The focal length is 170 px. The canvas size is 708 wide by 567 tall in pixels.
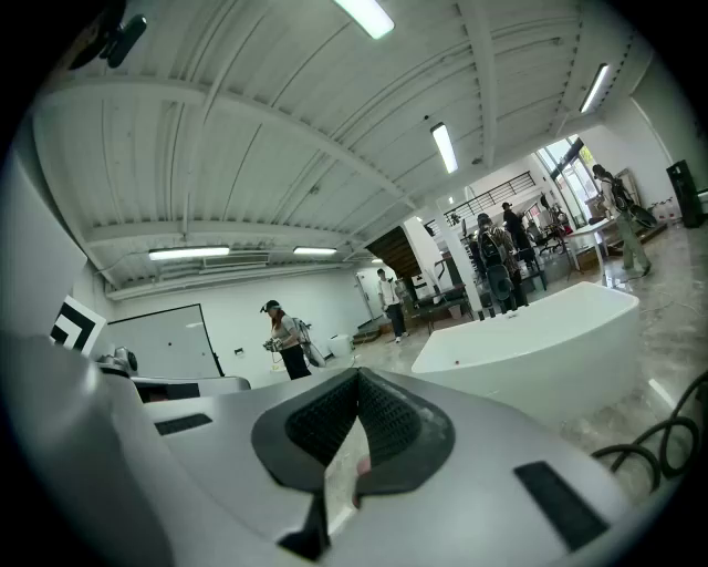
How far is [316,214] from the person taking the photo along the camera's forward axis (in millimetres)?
3101

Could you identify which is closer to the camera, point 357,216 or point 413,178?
point 413,178

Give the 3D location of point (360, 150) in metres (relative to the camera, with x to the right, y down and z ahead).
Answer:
(0.016, -1.845, 1.951)

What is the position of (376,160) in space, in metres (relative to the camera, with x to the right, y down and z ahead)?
(0.275, -1.921, 2.246)

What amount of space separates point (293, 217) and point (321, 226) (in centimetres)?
80.2

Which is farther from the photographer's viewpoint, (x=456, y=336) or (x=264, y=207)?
(x=264, y=207)

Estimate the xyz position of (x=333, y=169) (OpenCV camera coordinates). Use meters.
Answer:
(-0.369, -1.658, 2.152)

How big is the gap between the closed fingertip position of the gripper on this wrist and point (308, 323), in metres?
4.64

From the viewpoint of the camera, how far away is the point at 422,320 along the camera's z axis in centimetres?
430.4

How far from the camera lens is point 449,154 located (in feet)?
6.57

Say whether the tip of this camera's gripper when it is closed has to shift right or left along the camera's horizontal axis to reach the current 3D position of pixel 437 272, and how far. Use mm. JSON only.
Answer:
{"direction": "right", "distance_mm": 2167}

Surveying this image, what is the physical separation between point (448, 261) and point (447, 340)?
3.20m

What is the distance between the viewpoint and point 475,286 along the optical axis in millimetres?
3383

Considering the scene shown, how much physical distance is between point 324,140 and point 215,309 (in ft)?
12.12

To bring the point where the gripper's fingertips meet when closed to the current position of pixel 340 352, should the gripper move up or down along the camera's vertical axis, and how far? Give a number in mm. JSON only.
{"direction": "down", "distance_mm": 1800}

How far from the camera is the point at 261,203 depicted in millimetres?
2188

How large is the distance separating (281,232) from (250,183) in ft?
3.81

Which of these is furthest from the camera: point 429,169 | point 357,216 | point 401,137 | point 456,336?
point 357,216

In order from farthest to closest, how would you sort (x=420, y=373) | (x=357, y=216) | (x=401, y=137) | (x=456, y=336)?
(x=357, y=216), (x=401, y=137), (x=456, y=336), (x=420, y=373)

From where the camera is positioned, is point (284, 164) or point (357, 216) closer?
point (284, 164)

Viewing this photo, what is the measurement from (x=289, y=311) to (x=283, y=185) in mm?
3059

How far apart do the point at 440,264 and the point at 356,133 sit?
368.1 centimetres

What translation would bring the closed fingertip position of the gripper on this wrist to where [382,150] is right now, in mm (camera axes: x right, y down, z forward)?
(348, -2015, 1957)

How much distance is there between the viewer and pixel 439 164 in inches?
107.95

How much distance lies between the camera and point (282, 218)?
2779 mm

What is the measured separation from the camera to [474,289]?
338.8cm

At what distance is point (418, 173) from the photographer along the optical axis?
287.8cm
